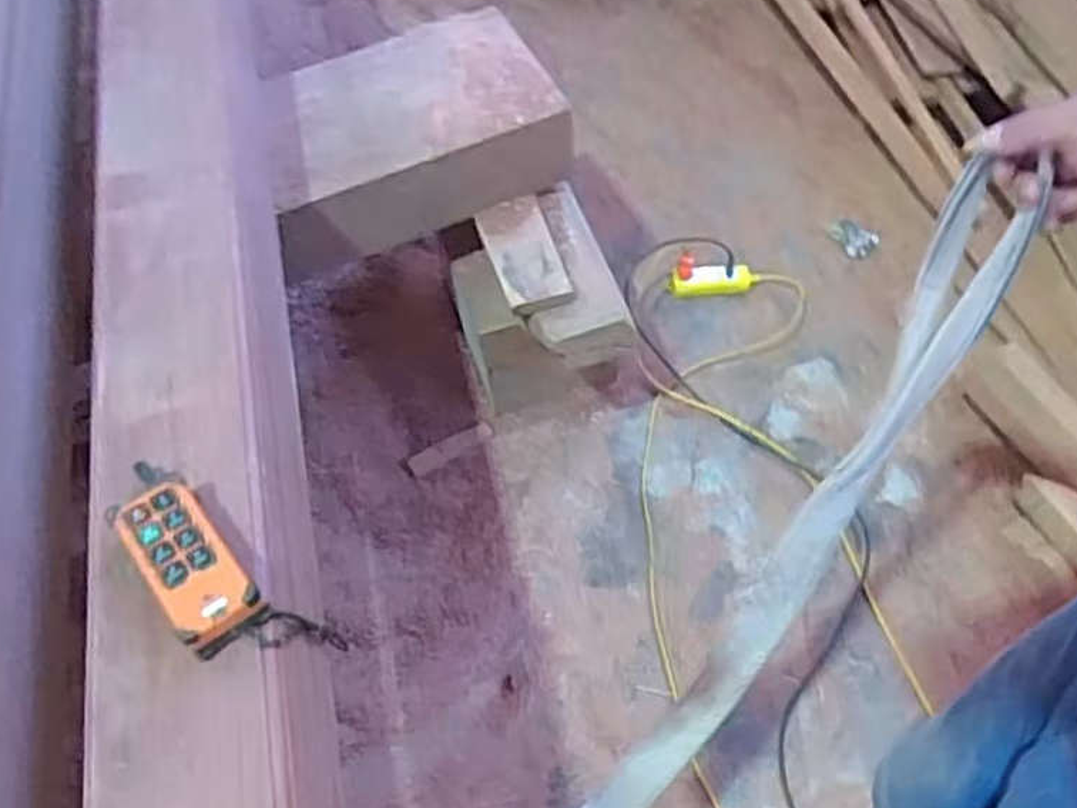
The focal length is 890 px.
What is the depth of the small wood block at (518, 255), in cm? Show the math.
Edges: (503, 203), (545, 310)
Physical size ≈ 18.8 cm
Size in the image = √((545 − 503)² + (310 − 203)²) = 115 px
Distance from the camera = focal length × physical size / size in the image = 890 × 18.8 / 115 = 145.5 cm
